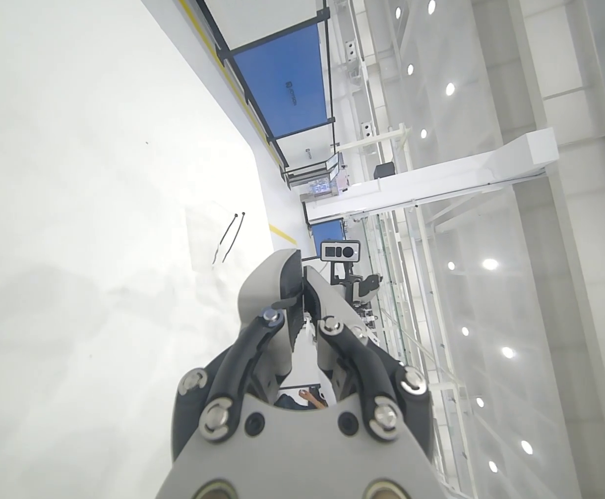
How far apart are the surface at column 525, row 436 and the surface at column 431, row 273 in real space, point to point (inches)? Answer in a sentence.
A string stretched from the surface at column 525, row 436 to the surface at column 431, row 273 would measure 108.2 in.

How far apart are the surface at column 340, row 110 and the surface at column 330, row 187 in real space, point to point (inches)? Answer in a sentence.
A string stretched from the surface at column 340, row 110 to the surface at column 330, row 187 would measure 64.0 in.

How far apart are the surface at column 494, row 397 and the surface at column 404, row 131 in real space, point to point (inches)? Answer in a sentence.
A string stretched from the surface at column 494, row 397 to the surface at column 404, row 131 would measure 185.4 in.

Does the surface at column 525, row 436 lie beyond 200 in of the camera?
no

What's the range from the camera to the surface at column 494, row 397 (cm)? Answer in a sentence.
From the lens, the surface at column 494, row 397 is about 324.6 cm away.

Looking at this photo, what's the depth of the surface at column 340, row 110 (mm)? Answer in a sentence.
The z-distance from the camera to the surface at column 340, row 110 is 4518 mm.

